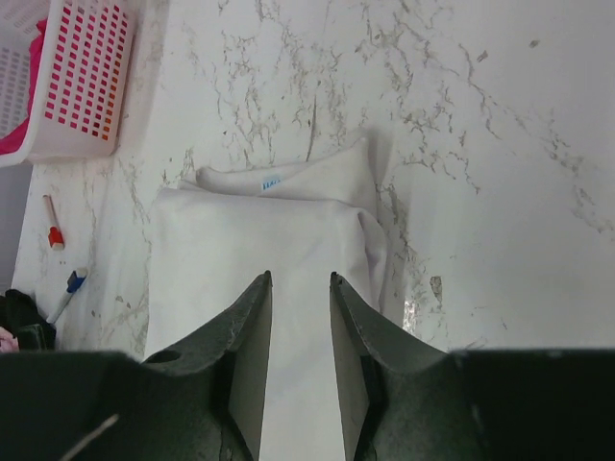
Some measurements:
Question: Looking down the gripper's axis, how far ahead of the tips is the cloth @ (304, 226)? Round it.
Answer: approximately 9 cm

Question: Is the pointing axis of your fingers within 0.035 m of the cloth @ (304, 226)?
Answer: no

